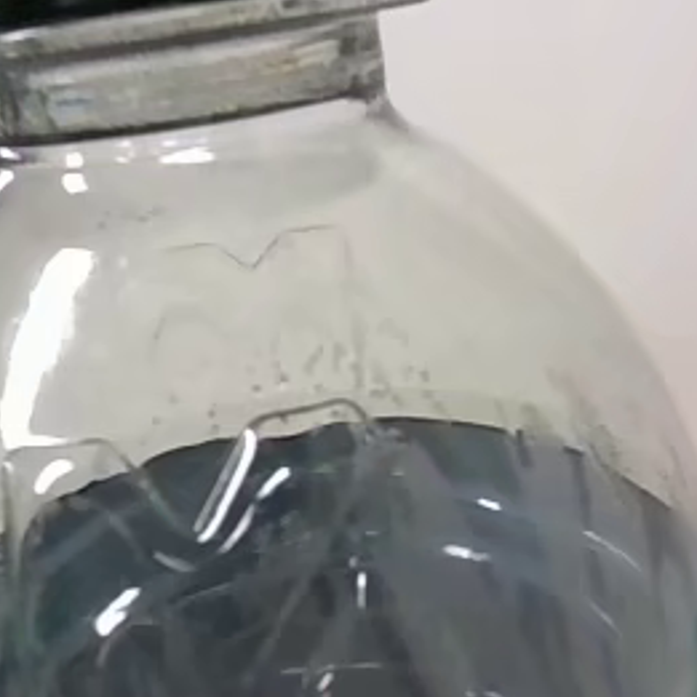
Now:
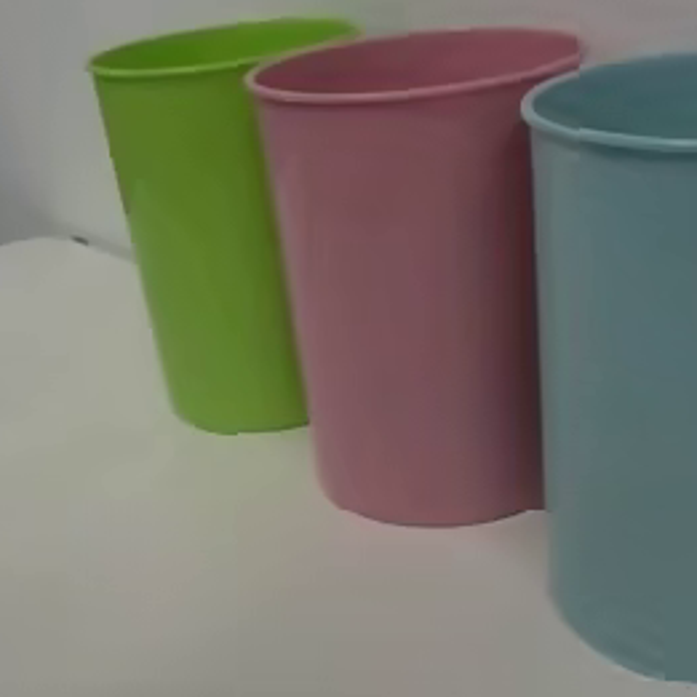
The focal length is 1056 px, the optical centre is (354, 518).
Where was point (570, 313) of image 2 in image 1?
out of view
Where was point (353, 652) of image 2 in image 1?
out of view
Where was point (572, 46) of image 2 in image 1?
out of view
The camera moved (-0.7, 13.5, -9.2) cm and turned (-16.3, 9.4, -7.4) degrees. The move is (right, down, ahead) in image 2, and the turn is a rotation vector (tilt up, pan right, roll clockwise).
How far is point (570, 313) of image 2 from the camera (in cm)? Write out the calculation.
Match in image 1: out of view, so can't triangulate
Depth by eye ≈ 39.4 cm
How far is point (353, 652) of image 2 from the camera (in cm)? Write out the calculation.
Match in image 1: out of view, so can't triangulate
Depth by eye ≈ 47.6 cm
